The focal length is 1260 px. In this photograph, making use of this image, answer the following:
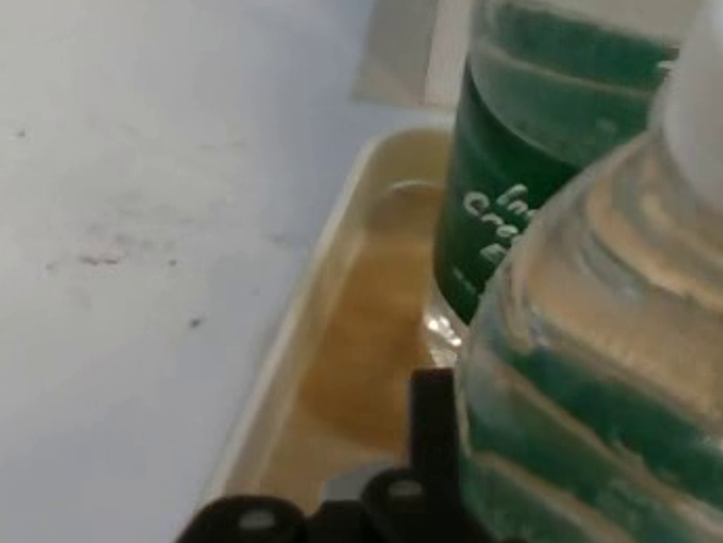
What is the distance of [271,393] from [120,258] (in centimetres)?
6.8

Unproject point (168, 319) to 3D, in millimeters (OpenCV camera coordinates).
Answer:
(-51, 13, 337)

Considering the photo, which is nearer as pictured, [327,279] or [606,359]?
[606,359]

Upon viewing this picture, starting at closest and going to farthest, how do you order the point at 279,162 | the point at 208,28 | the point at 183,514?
the point at 183,514, the point at 279,162, the point at 208,28

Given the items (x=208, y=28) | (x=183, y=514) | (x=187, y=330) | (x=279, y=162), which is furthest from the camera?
(x=208, y=28)

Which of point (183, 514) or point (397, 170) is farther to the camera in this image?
point (397, 170)

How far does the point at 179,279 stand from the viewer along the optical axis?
345 mm

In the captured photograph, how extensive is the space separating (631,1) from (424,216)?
0.488 feet

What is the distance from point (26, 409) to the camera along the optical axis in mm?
319

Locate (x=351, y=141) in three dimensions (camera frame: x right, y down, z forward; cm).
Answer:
(-0.3, -3.9, 38.1)

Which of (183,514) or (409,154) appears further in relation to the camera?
(409,154)

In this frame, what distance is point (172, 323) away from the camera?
1.105ft

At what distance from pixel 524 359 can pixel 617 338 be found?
14mm

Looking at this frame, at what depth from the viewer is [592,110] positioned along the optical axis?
0.230 meters

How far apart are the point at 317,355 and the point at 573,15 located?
13.5 cm

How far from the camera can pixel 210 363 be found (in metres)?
0.330

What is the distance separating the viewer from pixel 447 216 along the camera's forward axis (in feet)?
0.925

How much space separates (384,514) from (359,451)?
179 millimetres

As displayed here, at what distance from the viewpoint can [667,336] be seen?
140mm

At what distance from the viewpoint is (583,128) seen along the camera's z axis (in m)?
0.233

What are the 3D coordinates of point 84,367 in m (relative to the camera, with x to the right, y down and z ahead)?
(-0.070, 0.024, 0.327)

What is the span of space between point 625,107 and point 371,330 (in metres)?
0.124

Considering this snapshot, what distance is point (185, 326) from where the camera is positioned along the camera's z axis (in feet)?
1.104
